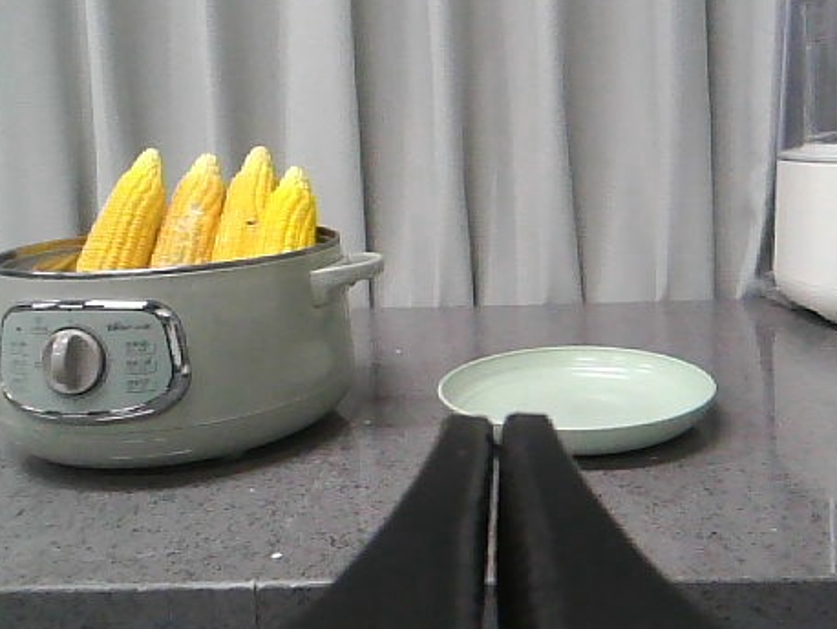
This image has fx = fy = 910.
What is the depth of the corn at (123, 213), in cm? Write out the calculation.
True size ≈ 4.3 cm
Opposite edges: (104, 205), (158, 227)
Size in pixels = √((158 - 104)² + (227 - 205)²) = 58 px
Depth = focal length · true size / size in pixels = 910 · 4.3 / 58 = 67.5 cm
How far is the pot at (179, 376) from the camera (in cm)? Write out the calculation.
True size ≈ 12.2 cm
Opposite edges: (176, 267), (183, 461)
Size in pixels = √((183 - 176)² + (461 - 267)²) = 194 px
Depth = focal length · true size / size in pixels = 910 · 12.2 / 194 = 57.2 cm
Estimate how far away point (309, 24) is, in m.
1.023
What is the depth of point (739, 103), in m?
1.040
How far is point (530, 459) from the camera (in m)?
0.103
